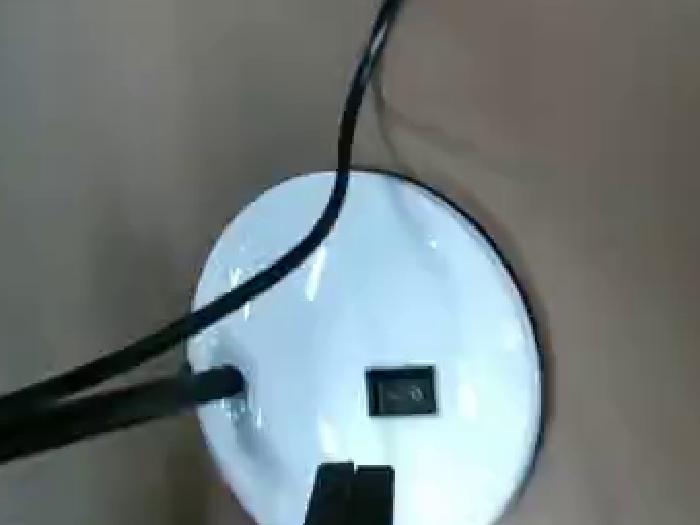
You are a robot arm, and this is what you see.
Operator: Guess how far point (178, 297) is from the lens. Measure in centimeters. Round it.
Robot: 33 centimeters
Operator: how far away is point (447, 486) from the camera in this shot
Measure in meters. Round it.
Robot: 0.26 meters
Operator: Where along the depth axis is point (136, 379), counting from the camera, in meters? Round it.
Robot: 0.34 meters
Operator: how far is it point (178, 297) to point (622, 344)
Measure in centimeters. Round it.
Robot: 18 centimeters
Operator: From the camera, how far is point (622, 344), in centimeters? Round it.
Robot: 23 centimeters
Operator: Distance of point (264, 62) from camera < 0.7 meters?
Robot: yes
